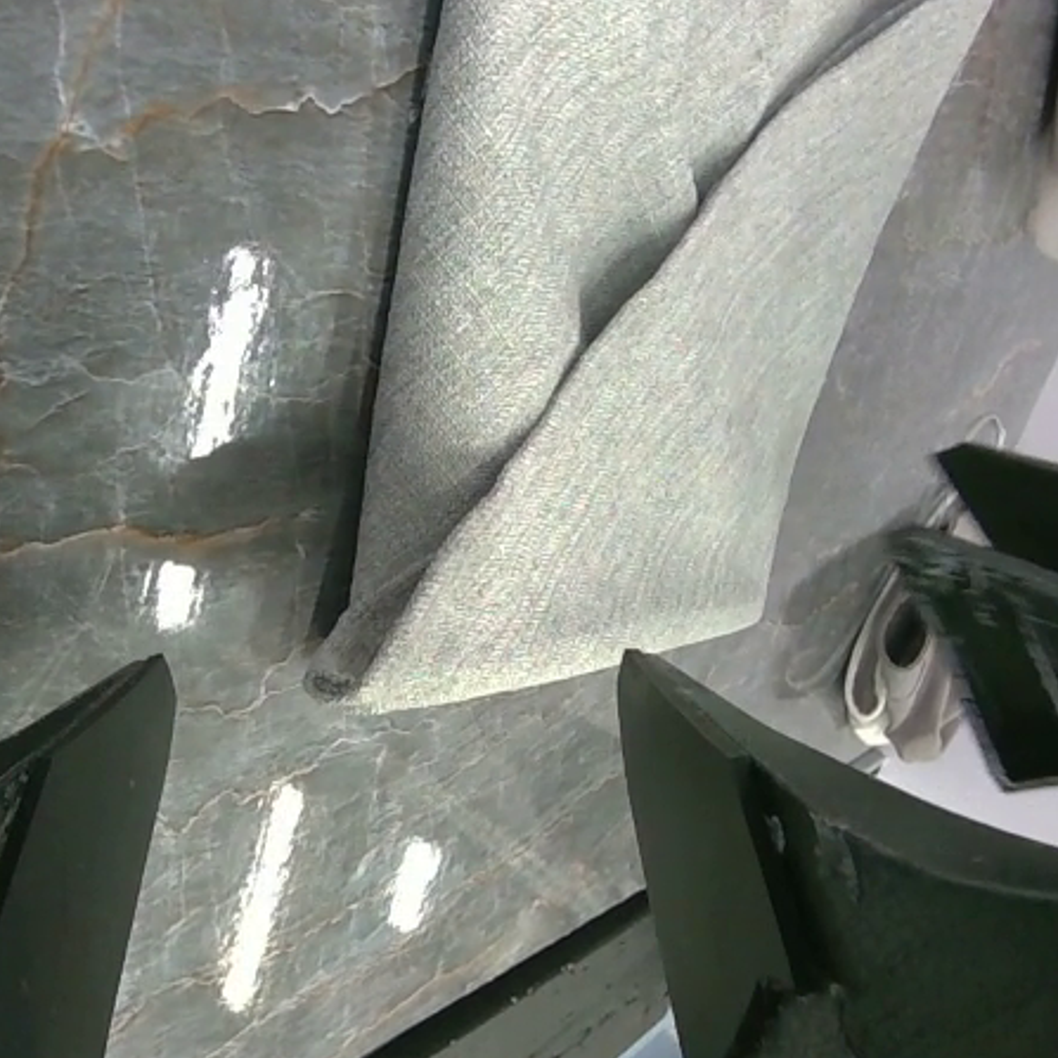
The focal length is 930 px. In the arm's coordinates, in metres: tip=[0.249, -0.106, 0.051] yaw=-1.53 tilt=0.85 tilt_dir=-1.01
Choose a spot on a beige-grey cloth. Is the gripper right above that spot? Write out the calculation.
Beige-grey cloth: pixel (656, 178)
Going straight down, the gripper lands at: (224, 576)
Gap right in the image: about 0.122 m
Gap up in the image: about 0.063 m
Image right, in the arm's axes = (cos(yaw), sin(yaw)) = (cos(-1.53), sin(-1.53)) = (0.041, -0.999)
Image up, in the arm's axes = (-sin(yaw), cos(yaw)) = (0.999, 0.041)
Move = gap right * image right + gap up * image up = 0.122 * (0.041, -0.999) + 0.063 * (0.999, 0.041) = (0.068, -0.119) m
Goal = tip + move = (0.249, -0.106) + (0.068, -0.119) = (0.317, -0.225) m
Distance to move = sqrt(0.068^2 + (-0.119)^2) = 0.137 m
Lined up (within 0.02 m)? 0.137 >= 0.02, so no
